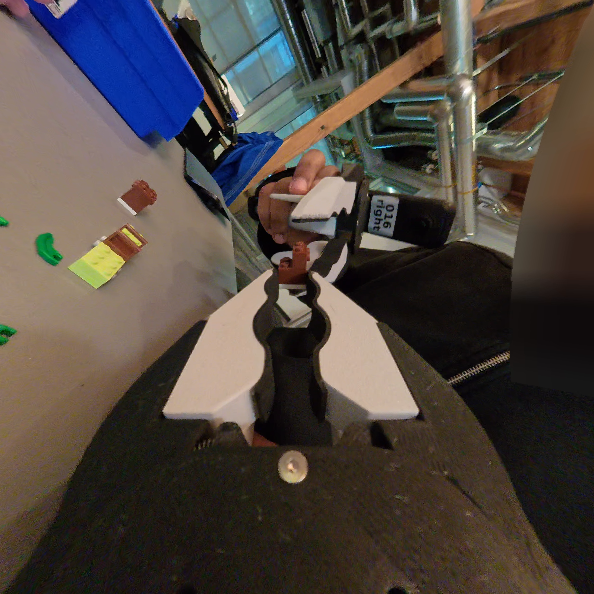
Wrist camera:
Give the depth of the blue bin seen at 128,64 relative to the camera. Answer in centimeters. The camera is 28.0 cm from the blue bin seen at 128,64.
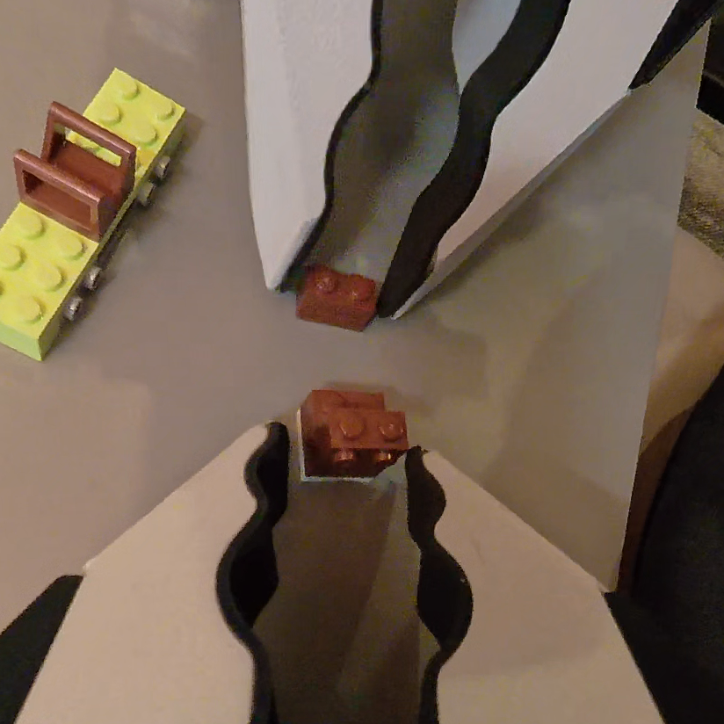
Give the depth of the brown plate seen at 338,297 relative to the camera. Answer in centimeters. The camera is 16.3 cm from the brown plate seen at 338,297.
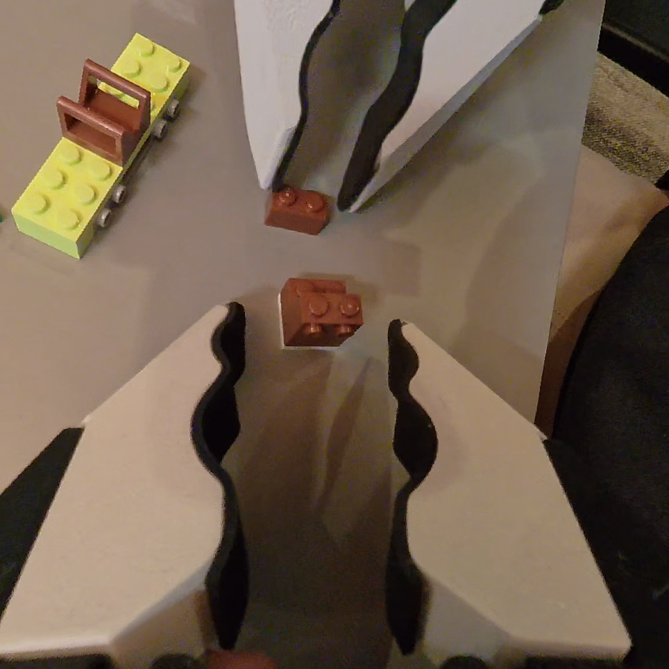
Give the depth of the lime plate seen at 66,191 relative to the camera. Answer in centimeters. The camera is 14.0 cm from the lime plate seen at 66,191.
